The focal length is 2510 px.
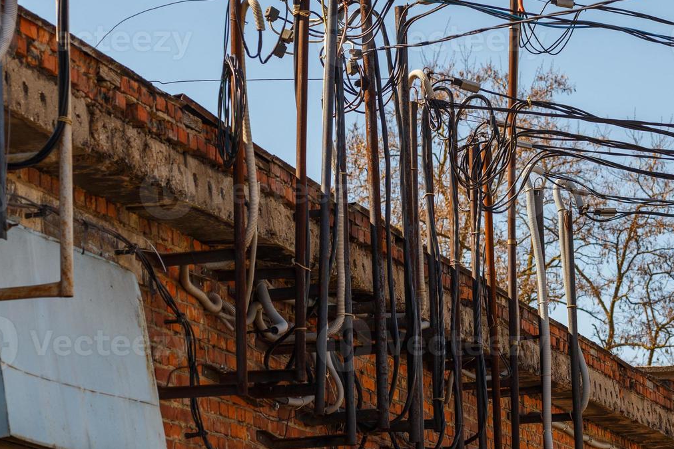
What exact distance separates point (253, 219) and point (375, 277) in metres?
1.91

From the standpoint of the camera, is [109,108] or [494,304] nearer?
[109,108]

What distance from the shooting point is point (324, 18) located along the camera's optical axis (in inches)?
501

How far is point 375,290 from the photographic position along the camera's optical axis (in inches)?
510

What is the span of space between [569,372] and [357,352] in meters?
5.84

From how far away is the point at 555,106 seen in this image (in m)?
14.8

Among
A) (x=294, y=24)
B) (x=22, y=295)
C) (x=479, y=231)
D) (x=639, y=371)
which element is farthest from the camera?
(x=639, y=371)

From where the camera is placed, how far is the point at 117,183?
10.5m

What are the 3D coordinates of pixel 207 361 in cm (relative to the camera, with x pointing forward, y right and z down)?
(1188, -61, 65)

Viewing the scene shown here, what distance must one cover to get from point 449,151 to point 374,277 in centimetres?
189

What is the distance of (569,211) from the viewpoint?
17.9 metres

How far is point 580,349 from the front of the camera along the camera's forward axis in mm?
18237

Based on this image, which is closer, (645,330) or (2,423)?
(2,423)

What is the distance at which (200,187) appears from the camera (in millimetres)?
11429

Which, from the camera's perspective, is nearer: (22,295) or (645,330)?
(22,295)

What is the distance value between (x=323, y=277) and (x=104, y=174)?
1.80 metres

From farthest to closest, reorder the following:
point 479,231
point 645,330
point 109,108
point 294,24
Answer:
point 645,330, point 479,231, point 294,24, point 109,108

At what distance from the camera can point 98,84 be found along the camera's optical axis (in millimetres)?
10270

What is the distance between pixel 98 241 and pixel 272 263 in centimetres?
226

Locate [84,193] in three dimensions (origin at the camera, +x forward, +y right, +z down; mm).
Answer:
(10603, -1065, -132)

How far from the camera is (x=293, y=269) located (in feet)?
39.6

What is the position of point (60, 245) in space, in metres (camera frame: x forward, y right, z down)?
(8.94, -0.98, 0.08)

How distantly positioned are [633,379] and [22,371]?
12733mm
